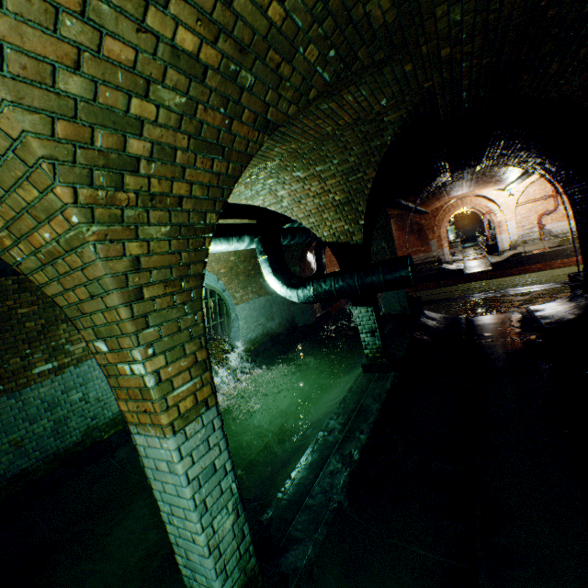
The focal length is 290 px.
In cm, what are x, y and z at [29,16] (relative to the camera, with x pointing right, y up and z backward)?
(-93, 98, -104)

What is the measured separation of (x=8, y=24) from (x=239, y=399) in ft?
25.4

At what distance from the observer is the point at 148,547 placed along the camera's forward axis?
3973mm

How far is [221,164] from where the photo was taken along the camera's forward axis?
6.92 feet

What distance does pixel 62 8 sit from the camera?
1.08m

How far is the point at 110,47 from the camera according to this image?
1.26 metres

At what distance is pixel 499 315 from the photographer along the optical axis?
9477 mm

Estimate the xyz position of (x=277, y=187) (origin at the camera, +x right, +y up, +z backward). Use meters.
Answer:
(-0.30, 1.95, -5.39)

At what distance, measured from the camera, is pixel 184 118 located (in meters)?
1.70

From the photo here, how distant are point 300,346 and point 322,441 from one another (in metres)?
6.66

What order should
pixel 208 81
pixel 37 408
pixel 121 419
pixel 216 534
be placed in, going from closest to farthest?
pixel 208 81 < pixel 216 534 < pixel 37 408 < pixel 121 419

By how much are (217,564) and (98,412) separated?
524cm

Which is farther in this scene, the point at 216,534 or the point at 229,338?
the point at 229,338

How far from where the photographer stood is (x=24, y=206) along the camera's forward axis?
151 cm

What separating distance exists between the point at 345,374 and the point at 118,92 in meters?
7.12

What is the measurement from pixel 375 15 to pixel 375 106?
164 centimetres

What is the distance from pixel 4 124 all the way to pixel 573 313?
34.5 feet

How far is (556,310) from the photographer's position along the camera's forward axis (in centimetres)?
820

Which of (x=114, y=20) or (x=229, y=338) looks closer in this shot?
(x=114, y=20)

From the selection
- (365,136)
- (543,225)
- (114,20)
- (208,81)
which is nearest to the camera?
(114,20)

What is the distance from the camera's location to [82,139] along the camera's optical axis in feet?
4.42

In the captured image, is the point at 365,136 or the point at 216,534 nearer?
the point at 216,534

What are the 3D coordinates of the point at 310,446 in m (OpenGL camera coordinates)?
(0.24, -2.31, -4.46)
